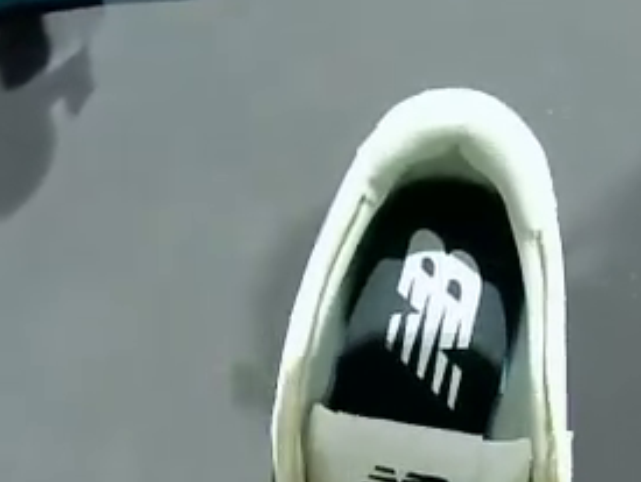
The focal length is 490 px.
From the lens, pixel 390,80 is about 25 centimeters away.
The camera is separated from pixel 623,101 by 22 centimeters.
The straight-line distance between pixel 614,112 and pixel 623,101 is 1 centimeter.
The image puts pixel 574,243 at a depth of 21 centimeters.
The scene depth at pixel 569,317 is 20 centimeters.
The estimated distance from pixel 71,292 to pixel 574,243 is 26 centimeters.
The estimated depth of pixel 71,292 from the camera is 25 centimeters.
